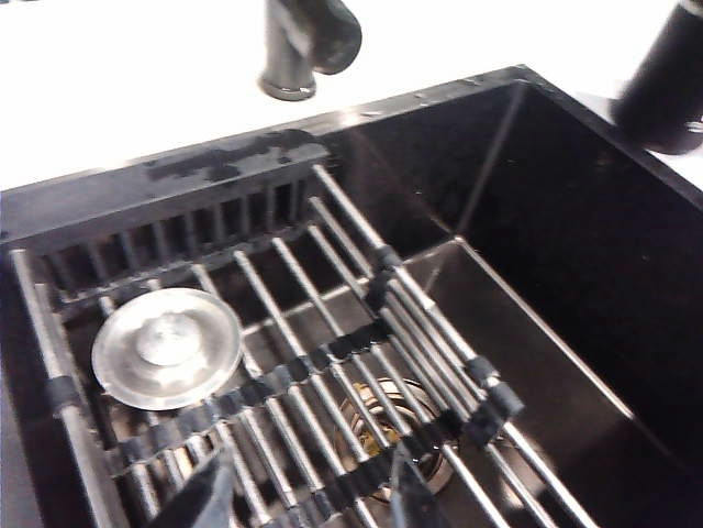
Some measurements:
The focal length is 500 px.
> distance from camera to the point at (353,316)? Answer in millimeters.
514 millimeters
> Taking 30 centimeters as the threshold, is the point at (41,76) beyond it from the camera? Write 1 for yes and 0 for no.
1
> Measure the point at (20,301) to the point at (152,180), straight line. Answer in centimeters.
10.0 centimeters
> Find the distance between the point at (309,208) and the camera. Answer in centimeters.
39.0 centimeters
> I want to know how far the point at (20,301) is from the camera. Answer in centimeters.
27.6 centimeters
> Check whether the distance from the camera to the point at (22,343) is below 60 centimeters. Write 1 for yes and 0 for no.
1
